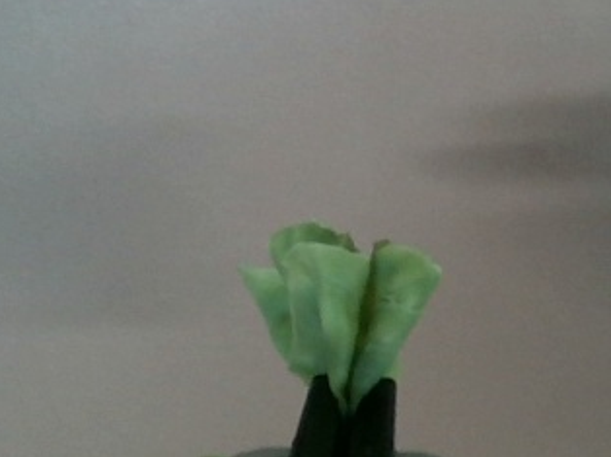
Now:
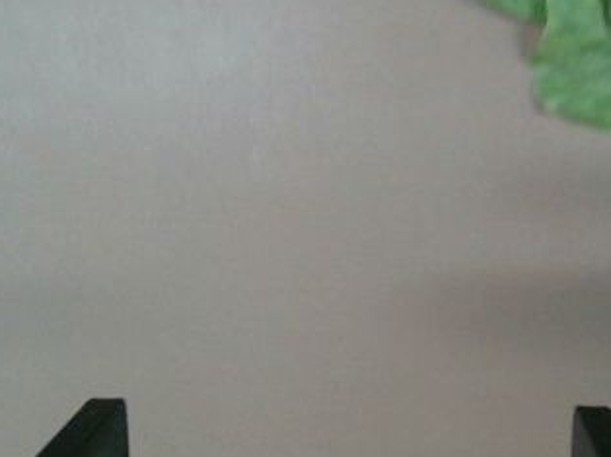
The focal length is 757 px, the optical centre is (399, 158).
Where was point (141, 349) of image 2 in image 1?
out of view
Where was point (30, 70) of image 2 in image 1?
out of view
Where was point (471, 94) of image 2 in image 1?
[341, 197]
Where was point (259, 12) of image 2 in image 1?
[56, 108]
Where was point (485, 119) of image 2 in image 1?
[361, 227]
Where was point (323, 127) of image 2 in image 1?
[160, 244]
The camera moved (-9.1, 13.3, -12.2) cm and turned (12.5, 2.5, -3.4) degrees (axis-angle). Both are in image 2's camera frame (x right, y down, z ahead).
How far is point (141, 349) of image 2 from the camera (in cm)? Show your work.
Same point in image 1: out of view, so can't triangulate
Depth by eye ≈ 48.4 cm
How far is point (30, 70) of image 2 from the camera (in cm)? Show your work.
Same point in image 1: out of view, so can't triangulate
Depth by eye ≈ 47.1 cm
